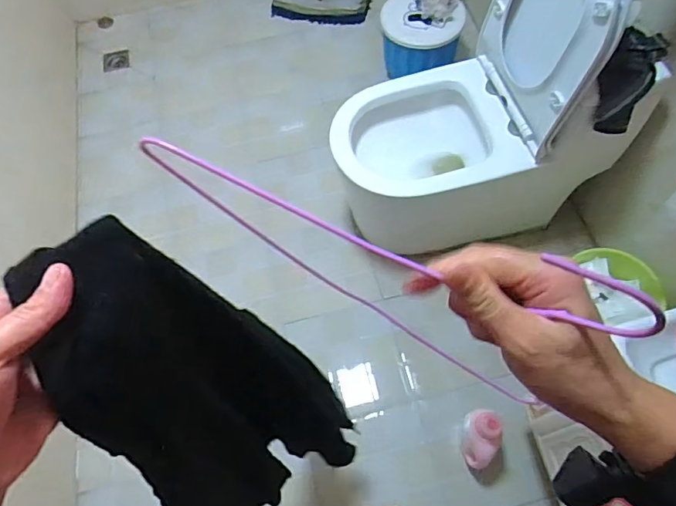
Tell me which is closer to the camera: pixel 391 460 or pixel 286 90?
pixel 391 460

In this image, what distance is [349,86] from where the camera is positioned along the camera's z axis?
6.010 feet

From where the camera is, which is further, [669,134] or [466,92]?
[466,92]

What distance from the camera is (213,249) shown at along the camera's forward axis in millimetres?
1706

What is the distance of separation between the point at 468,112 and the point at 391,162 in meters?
0.242

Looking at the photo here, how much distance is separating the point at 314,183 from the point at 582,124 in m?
1.007

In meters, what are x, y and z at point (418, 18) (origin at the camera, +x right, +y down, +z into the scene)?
(0.255, -0.748, 1.590)

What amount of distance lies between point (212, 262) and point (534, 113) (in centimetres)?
110.3

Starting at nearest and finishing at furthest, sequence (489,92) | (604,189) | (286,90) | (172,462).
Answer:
(172,462), (489,92), (604,189), (286,90)

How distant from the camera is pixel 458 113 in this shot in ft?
4.244

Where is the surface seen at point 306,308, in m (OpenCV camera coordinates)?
(-0.100, 0.175, 1.615)

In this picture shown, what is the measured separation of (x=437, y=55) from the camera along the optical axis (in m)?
1.640

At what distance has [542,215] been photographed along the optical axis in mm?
1440

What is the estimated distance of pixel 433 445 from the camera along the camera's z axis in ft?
4.571

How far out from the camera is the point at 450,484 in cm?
134.7

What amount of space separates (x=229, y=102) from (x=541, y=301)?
187.4cm

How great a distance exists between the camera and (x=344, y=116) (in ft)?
4.214

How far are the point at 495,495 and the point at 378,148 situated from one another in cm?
93.2

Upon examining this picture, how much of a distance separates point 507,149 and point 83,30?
1842 millimetres

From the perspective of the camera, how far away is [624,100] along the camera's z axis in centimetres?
93.5

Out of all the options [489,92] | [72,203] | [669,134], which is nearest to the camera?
[669,134]

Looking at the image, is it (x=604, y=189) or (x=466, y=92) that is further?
(x=604, y=189)

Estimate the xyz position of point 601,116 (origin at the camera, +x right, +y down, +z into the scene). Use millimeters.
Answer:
(515, -267, 973)
